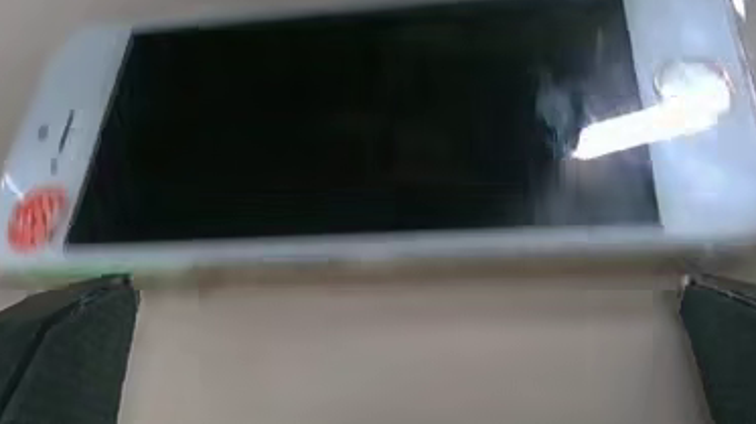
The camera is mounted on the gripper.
Check the length of the white smartphone.
Answer:
~4.6 inches.
Let me check the distance from the small red sticker at pixel (37,216) to the white smartphone at pixel (578,116).
Answer:
~3.3 inches.
